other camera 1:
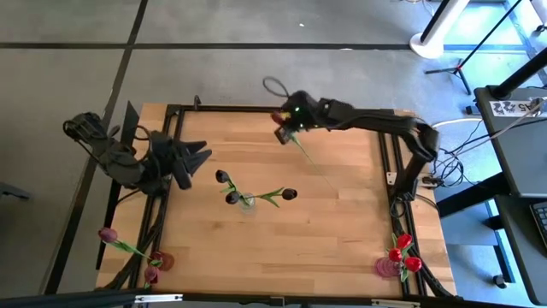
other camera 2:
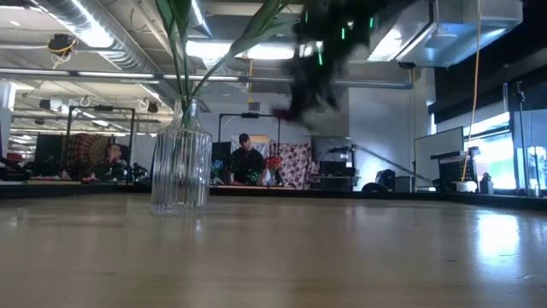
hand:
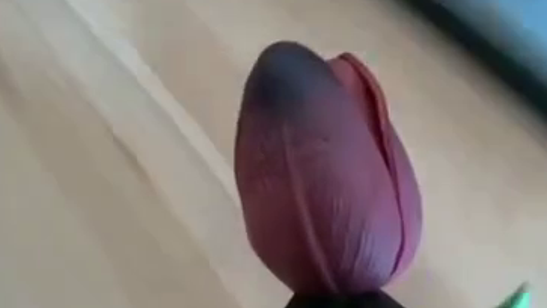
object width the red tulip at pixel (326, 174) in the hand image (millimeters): 35
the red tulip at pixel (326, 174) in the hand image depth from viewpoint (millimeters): 90
